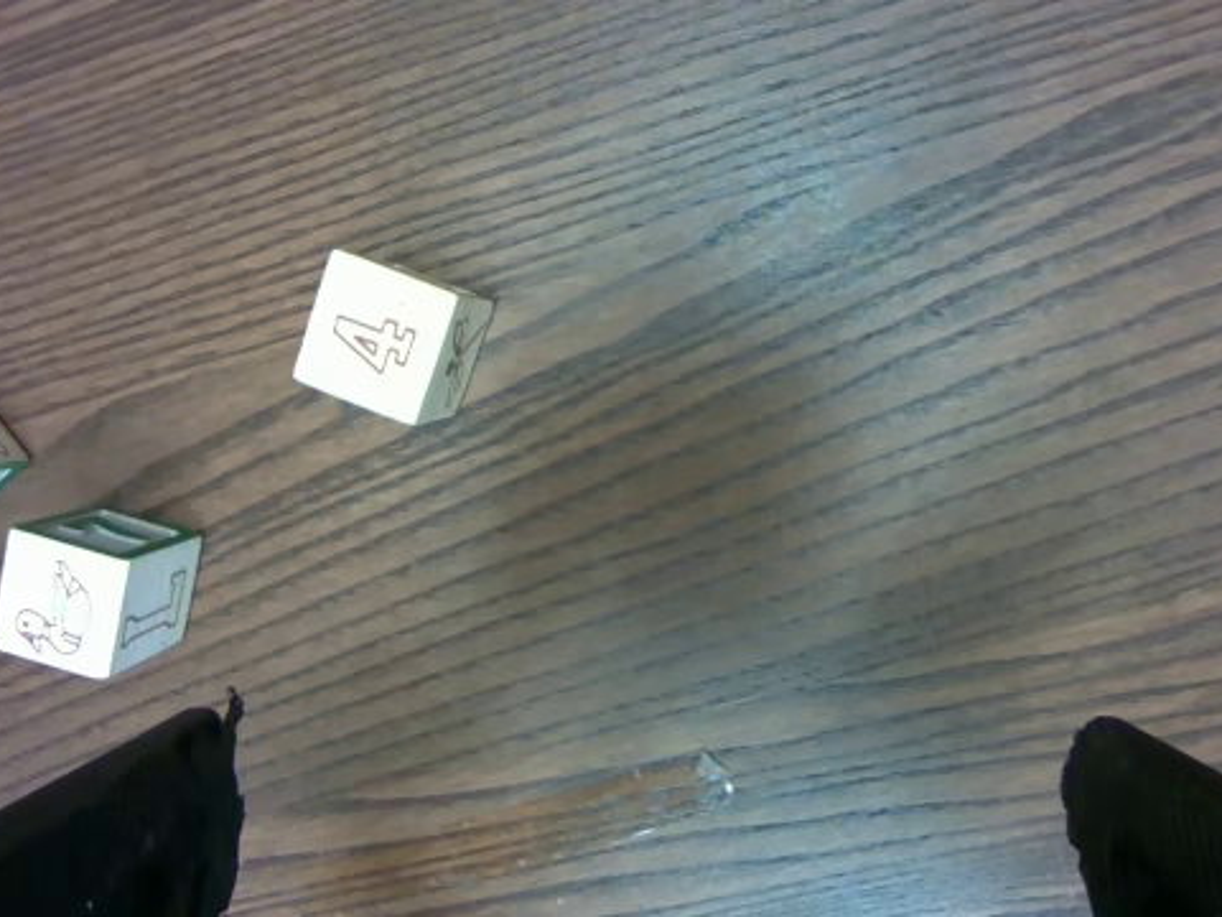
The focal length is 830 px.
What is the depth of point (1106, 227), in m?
0.192
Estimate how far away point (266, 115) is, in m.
0.204
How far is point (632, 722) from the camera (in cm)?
21.6
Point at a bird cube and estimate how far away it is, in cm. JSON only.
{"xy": [100, 569], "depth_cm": 19.0}
